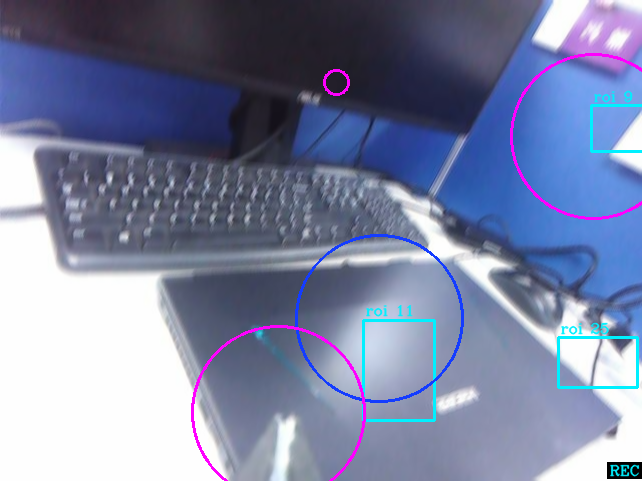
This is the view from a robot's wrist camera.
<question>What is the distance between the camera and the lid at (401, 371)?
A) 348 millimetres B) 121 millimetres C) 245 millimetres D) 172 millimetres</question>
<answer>A</answer>
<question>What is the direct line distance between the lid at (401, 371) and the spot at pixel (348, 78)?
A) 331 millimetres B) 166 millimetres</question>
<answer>A</answer>
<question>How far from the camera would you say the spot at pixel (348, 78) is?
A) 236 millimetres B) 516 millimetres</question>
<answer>B</answer>
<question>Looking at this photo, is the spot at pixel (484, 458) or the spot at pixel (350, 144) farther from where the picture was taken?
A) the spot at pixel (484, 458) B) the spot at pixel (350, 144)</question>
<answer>B</answer>
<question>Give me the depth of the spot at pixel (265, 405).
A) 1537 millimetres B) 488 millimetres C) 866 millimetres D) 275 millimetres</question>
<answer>D</answer>
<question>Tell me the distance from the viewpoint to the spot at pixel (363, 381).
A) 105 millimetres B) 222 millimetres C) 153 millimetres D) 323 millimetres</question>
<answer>D</answer>
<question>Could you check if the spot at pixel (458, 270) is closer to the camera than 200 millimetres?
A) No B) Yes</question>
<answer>A</answer>
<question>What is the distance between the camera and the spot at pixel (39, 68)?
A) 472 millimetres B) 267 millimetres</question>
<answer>A</answer>
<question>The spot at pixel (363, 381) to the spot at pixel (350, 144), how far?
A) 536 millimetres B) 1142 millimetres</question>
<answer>A</answer>
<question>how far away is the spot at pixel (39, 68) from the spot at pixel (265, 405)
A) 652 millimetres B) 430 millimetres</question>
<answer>B</answer>
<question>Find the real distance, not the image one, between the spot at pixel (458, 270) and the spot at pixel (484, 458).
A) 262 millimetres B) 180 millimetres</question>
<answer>A</answer>
